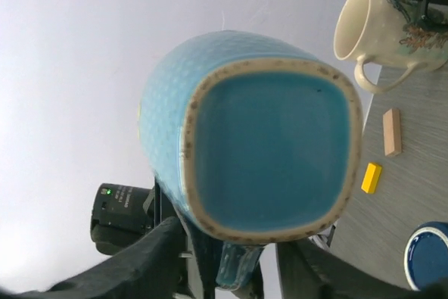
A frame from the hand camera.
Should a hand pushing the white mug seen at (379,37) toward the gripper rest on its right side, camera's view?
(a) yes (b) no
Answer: a
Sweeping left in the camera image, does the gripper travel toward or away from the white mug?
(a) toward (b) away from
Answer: b
